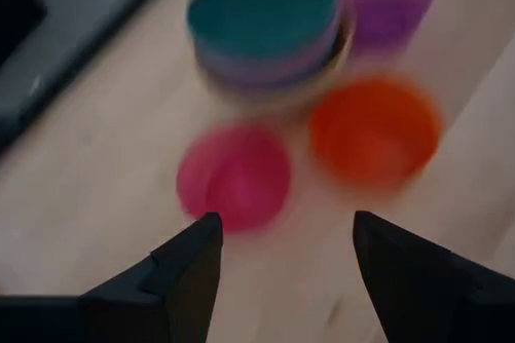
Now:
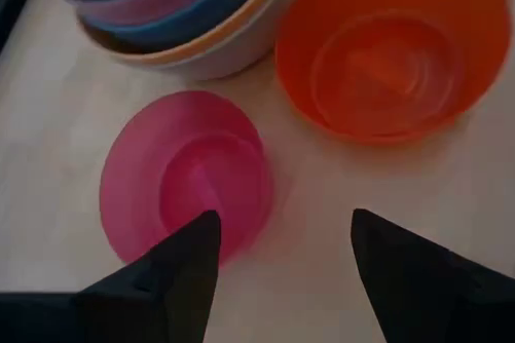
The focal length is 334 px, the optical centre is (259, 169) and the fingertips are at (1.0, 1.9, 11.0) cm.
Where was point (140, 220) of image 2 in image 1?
[195, 198]
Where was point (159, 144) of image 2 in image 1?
[219, 153]
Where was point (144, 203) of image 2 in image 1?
[200, 189]
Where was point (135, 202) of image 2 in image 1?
[196, 187]
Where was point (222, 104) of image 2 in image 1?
[268, 137]
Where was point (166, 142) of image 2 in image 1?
[223, 152]
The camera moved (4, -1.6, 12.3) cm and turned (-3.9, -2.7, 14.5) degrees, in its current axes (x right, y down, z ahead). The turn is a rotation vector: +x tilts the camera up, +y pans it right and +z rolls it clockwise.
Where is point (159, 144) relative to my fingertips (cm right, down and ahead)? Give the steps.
Same point in image 1: (219, 153)
Lens distortion: small
With the camera's turn undone = (219, 153) rotated by (3.9, 2.7, -14.5) degrees = (229, 139)
Disparity in x = 229 - 159 = 70 px
Pixels from centre = 229 - 259 = -30 px
Depth = (focal length * move right - pixels from centre * move ahead) / disparity = (334 * 4 - (-30) * 12.3) / 70 = (1336 - (-369)) / 70 = 1705 / 70 = 24.4 cm
Right of the camera = (x - centre x) * depth / focal length = (159 - 259) * 24.4 / 334 = -7.3 cm
Down from the camera = (y - centre y) * depth / focal length = (144 - 169) * 24.4 / 334 = -1.8 cm
Offset = (right, down, depth) - fingertips = (-7.3, -1.8, 24.4) - (1.0, 1.9, 11.0) = (-8.3, -3.7, 13.4) cm
Between the fingers? no
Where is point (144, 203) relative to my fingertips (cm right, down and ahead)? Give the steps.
Same point in image 1: (200, 189)
Lens distortion: small
With the camera's turn undone = (200, 189) rotated by (3.9, 2.7, -14.5) degrees = (220, 178)
Disparity in x = 220 - 144 = 76 px
Pixels from centre = 220 - 259 = -39 px
Depth = (focal length * move right - pixels from centre * move ahead) / disparity = (334 * 4 - (-39) * 12.3) / 76 = (1336 - (-479.7)) / 76 = 1815.7 / 76 = 23.9 cm
Right of the camera = (x - centre x) * depth / focal length = (144 - 259) * 23.9 / 334 = -8.2 cm
Down from the camera = (y - centre y) * depth / focal length = (203 - 169) * 23.9 / 334 = 2.4 cm
Offset = (right, down, depth) - fingertips = (-8.2, 2.4, 23.9) - (1.0, 1.9, 11.0) = (-9.2, 0.5, 12.9) cm
Between the fingers? no
